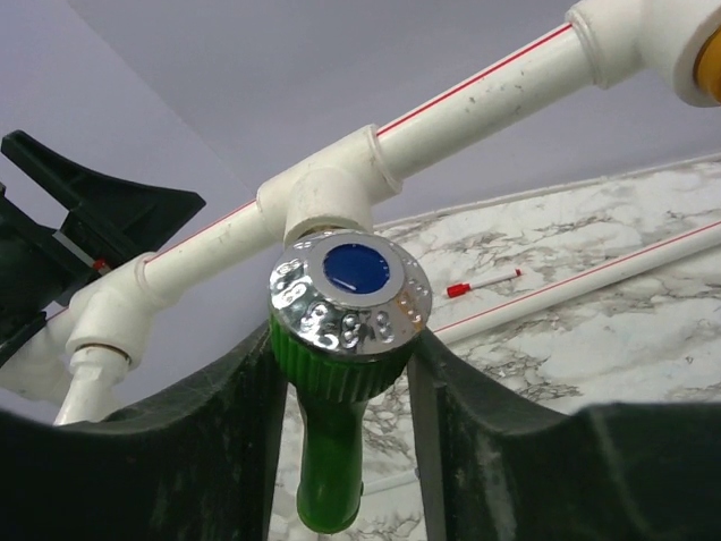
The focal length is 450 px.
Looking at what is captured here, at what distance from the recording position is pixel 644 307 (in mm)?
481

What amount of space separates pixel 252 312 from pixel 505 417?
2.790 ft

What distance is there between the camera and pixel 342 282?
0.113m

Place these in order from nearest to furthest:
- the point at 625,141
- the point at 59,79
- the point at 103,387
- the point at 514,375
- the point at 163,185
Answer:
the point at 103,387, the point at 514,375, the point at 625,141, the point at 59,79, the point at 163,185

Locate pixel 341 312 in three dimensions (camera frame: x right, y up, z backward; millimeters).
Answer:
(-4, -10, -107)

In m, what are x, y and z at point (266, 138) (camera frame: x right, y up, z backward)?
(-0.166, 0.234, -0.792)

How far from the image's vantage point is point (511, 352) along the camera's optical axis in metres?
0.535

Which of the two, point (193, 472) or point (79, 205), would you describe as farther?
point (79, 205)

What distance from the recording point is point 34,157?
253 mm

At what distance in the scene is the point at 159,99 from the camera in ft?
2.569

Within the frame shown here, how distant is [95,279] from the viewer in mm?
280

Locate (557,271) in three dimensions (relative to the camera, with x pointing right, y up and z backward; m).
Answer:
(0.255, -0.002, -0.573)

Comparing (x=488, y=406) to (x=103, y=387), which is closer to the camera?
(x=488, y=406)

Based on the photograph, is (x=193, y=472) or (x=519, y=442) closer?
(x=519, y=442)

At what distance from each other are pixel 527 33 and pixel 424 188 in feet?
0.985

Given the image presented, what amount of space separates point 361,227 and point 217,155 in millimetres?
774

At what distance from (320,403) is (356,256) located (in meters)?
0.041

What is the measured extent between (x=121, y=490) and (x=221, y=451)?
0.027 m

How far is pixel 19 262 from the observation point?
26.5 cm

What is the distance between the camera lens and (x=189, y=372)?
0.761m

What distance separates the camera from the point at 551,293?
530mm

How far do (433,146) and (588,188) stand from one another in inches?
21.53

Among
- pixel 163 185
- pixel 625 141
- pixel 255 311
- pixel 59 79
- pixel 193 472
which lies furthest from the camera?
pixel 255 311
